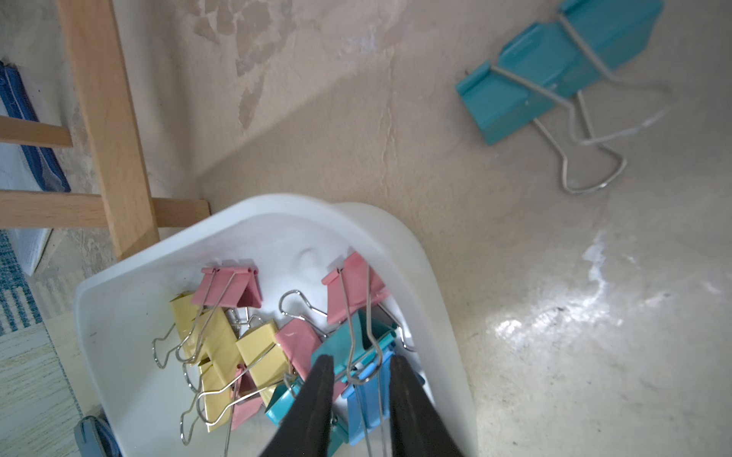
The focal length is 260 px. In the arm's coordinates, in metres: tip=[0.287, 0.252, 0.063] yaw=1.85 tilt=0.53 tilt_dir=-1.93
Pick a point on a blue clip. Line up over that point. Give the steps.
Blue clip: at (560, 56)
Going straight down, the gripper lands at: (403, 310)
Error right in the image ~ 0.055 m
Error up in the image ~ 0.103 m
Image right, in the arm's axes = (cos(yaw), sin(yaw)) = (cos(1.85), sin(1.85)) = (-0.276, 0.961)
Image up, in the arm's axes = (-sin(yaw), cos(yaw)) = (-0.961, -0.276)
Move = error right * image right + error up * image up = 0.055 * (-0.276, 0.961) + 0.103 * (-0.961, -0.276) = (-0.114, 0.024) m
Goal = tip + move = (0.287, 0.252) + (-0.114, 0.024) = (0.173, 0.276) m
Length of the move = sqrt((-0.114)**2 + 0.024**2) = 0.116 m
Lined up to begin with (within 0.02 m)? 0.116 >= 0.02, so no
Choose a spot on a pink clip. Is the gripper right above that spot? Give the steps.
Pink clip: at (242, 296)
Going straight down, the gripper lands at: (403, 310)
Error right in the image ~ -0.109 m
Error up in the image ~ -0.007 m (as if seen from straight overhead; perspective puts the point's pixel above the landing spot)
Image right, in the arm's axes = (cos(yaw), sin(yaw)) = (cos(1.85), sin(1.85)) = (-0.276, 0.961)
Image up, in the arm's axes = (-sin(yaw), cos(yaw)) = (-0.961, -0.276)
Move = error right * image right + error up * image up = -0.109 * (-0.276, 0.961) + (-0.007) * (-0.961, -0.276) = (0.037, -0.103) m
Goal = tip + move = (0.287, 0.252) + (0.037, -0.103) = (0.324, 0.149) m
Length of the move = sqrt(0.037**2 + (-0.103)**2) = 0.109 m
Lined up (within 0.02 m)? 0.109 >= 0.02, so no
